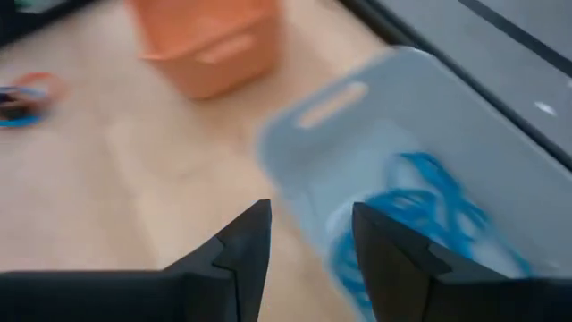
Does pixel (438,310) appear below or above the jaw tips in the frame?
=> In the frame, pixel (438,310) is below the jaw tips.
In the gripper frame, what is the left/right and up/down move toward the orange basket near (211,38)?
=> Needs 7.2 centimeters left and 6.7 centimeters up to point at the orange basket near (211,38).
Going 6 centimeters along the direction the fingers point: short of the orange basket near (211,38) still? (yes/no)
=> yes
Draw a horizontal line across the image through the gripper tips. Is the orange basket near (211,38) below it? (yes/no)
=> No.
